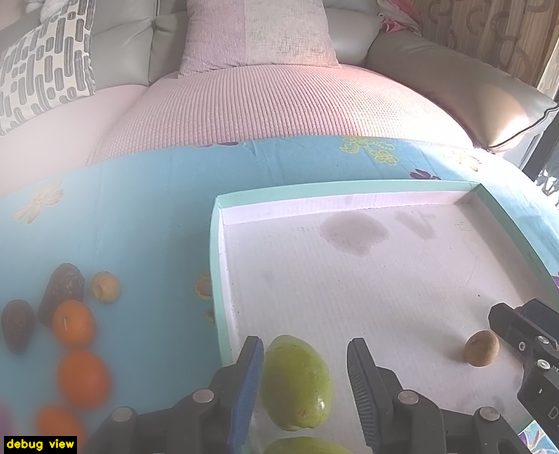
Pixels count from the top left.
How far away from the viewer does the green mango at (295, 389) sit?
10.1 centimetres
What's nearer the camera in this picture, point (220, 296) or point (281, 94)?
point (220, 296)
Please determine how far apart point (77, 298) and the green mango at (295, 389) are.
17.7 centimetres
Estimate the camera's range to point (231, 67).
61.7 centimetres
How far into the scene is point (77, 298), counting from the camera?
16.7 centimetres
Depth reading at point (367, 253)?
21.7 centimetres
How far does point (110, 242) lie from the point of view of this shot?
21.9 centimetres
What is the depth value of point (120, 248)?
21.5 centimetres
